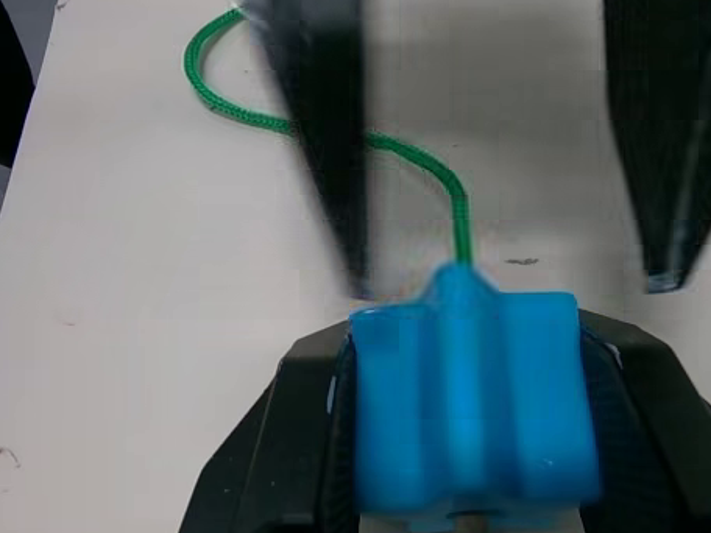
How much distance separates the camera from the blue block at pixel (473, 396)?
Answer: 71 millimetres
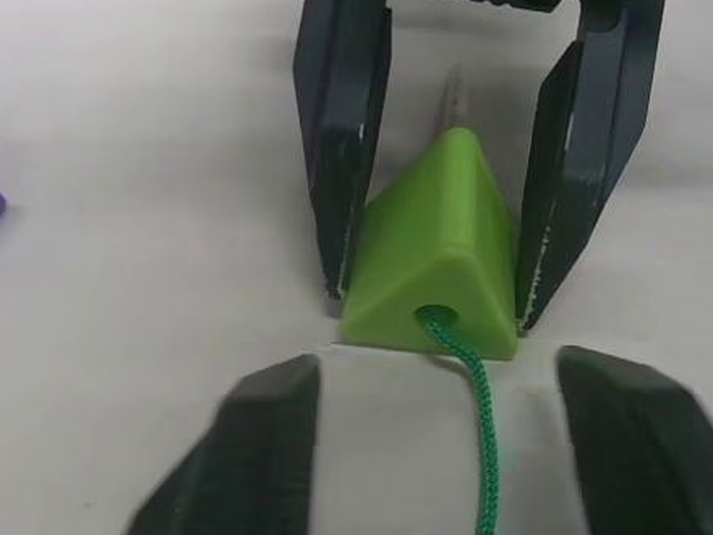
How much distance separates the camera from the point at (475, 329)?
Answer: 106 millimetres
